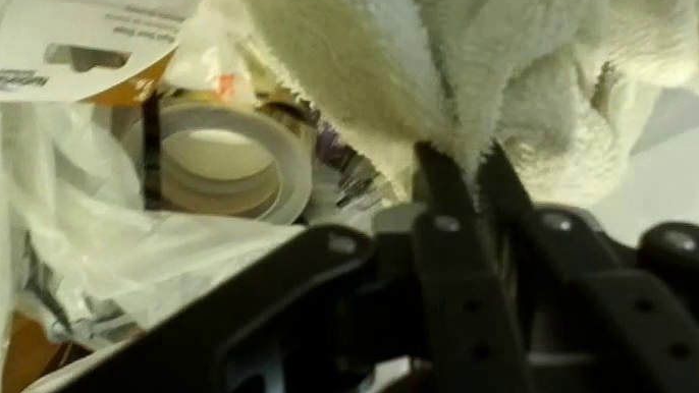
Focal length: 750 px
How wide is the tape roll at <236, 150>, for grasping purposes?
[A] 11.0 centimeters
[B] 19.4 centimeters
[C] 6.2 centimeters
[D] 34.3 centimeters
C
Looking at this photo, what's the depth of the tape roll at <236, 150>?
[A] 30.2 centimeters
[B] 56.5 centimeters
A
